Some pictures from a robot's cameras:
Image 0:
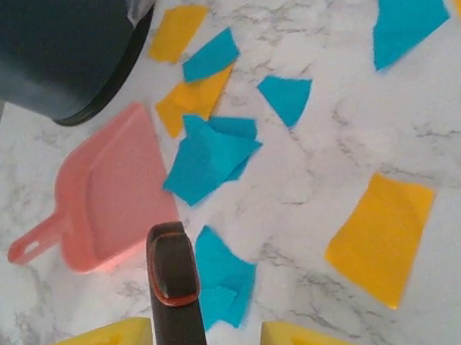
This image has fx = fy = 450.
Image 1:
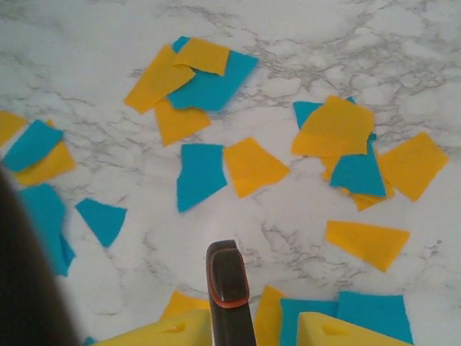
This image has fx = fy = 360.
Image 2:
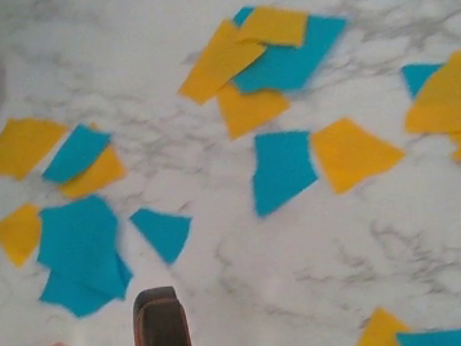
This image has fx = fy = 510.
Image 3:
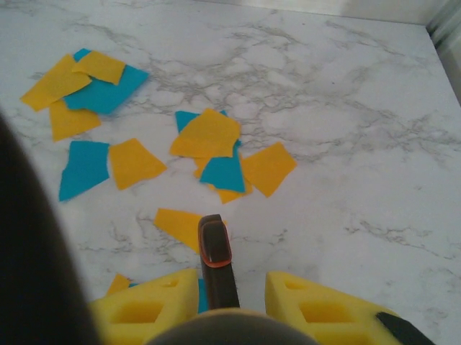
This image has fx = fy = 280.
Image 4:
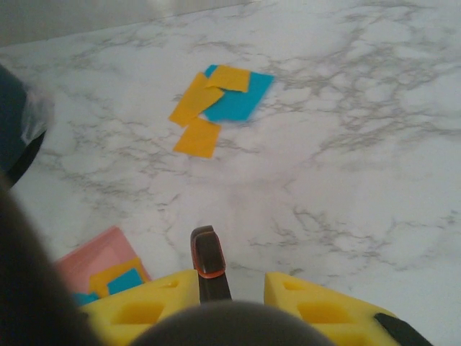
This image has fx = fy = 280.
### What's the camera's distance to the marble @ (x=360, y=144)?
0.305 m.

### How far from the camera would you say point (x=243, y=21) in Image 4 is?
0.415 m.

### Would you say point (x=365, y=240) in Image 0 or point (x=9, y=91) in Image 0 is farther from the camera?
Point (x=9, y=91) in Image 0.

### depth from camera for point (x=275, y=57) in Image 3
0.385 m.

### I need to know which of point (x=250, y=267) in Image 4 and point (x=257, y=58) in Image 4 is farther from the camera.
Point (x=257, y=58) in Image 4.

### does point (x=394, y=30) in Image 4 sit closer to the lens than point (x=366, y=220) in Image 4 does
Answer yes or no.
No.

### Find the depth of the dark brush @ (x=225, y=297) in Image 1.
0.151 m.

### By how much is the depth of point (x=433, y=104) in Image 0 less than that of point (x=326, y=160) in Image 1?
0.064 m.

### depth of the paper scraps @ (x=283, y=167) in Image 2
0.362 m.

